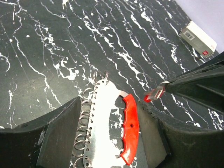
How far does the key at (155, 93) sit to either side of the jaws in millimeters? Roughly is fine.

Right by 69 mm

Which side of the fingers is the white box at (198, 37) on, and how far over in millimeters? Roughly is fine.

Right by 268 mm

How close are the fingertips to the barcode at (189, 34), distance-wise in millimeters? Roughly is fine.

406 mm

How far must I push the gripper forward so the fingertips line up with the white box at (198, 37) in millimeters? Roughly is fine.

295 mm

